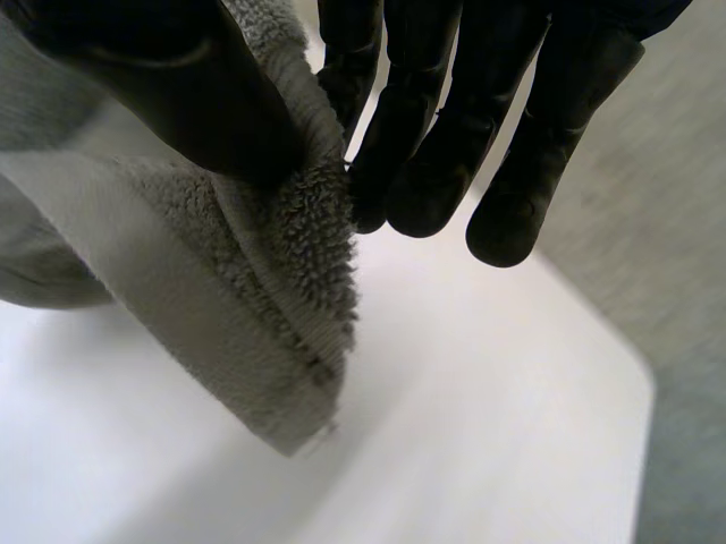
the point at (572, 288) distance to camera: 63 cm
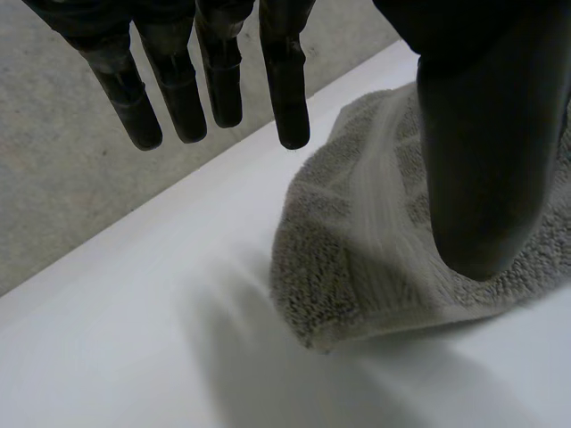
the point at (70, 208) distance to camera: 54 cm
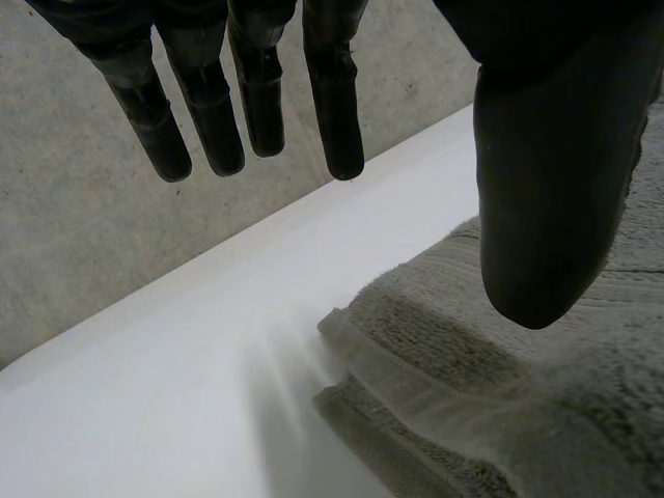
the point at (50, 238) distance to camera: 57 cm
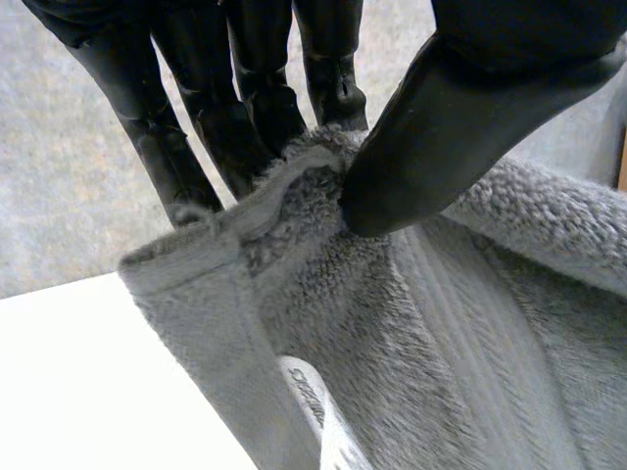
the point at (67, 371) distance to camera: 41 cm
